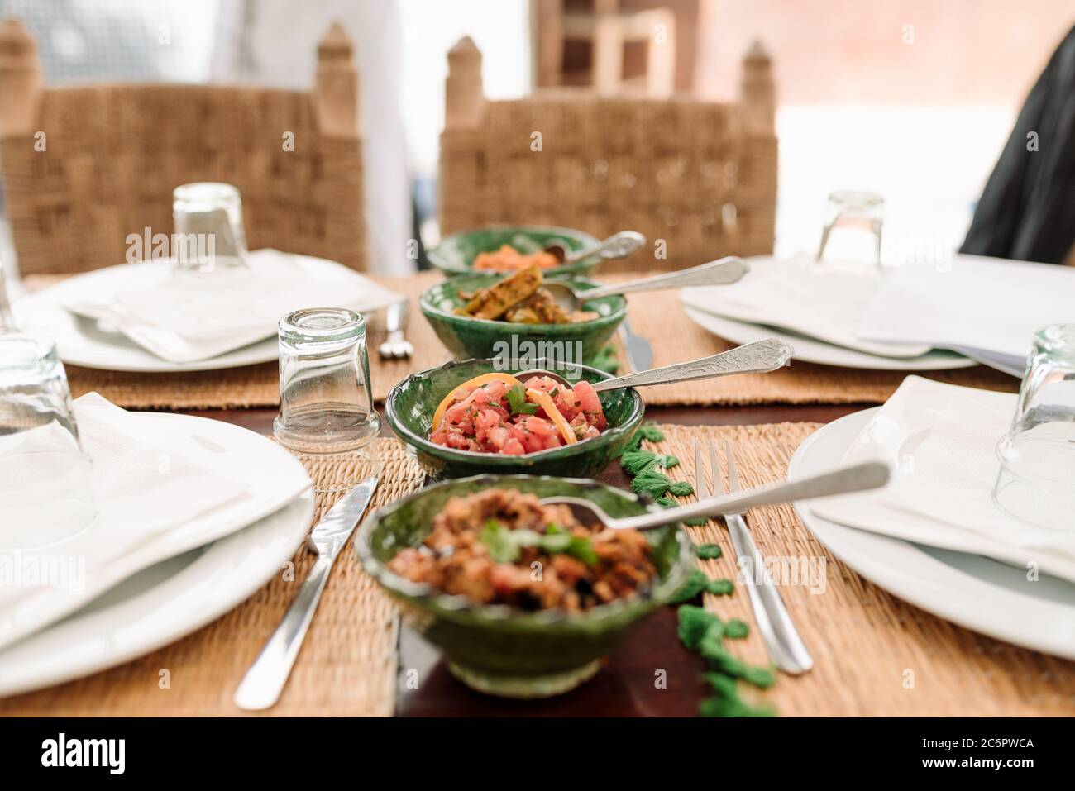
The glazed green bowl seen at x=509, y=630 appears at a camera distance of fifty-nine centimetres.
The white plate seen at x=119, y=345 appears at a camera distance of ninety-two centimetres.
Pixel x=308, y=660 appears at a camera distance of sixty-four centimetres.
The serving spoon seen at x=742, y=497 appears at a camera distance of sixty-six centimetres.
